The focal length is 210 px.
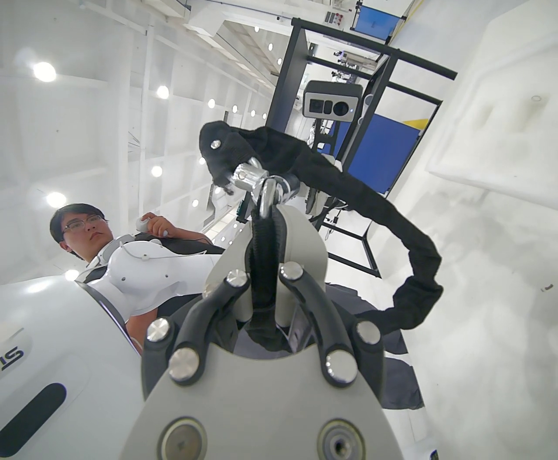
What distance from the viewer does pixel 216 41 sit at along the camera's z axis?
418.1cm

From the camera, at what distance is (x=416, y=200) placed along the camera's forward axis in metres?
0.47

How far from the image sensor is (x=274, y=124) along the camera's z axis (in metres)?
0.75

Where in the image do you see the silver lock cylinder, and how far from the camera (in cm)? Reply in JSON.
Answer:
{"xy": [249, 173], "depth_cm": 12.4}

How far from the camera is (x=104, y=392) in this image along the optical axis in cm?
21.3

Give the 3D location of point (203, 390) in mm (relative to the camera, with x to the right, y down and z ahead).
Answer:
(-18, 44, 53)

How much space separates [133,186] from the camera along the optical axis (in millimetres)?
4097

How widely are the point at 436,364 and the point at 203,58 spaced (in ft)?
20.16

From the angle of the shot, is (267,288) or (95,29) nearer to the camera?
(267,288)

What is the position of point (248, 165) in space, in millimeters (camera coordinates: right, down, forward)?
(-15, -35, 128)

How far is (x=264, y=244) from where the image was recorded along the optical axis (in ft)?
0.37

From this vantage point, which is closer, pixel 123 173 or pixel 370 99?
pixel 370 99

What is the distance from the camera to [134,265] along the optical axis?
1.216 feet

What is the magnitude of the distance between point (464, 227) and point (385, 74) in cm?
54.6

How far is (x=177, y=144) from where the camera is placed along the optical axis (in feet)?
15.51

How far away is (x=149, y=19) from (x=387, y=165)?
4.57 metres

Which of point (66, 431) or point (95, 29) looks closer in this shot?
point (66, 431)

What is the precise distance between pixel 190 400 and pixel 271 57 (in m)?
7.13
